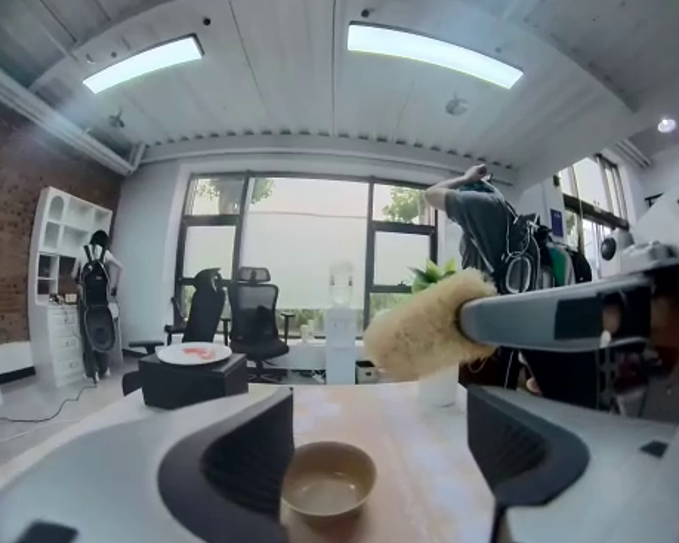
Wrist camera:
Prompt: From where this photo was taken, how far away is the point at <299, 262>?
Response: Around 9.7 feet.

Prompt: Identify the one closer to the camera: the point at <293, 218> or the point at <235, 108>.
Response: The point at <235, 108> is in front.

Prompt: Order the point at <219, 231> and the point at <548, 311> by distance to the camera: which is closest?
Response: The point at <548, 311> is the nearer one.

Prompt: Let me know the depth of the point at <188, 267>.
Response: That's 9.6 feet.

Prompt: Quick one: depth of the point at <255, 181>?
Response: Roughly 10.0 feet from the viewpoint.

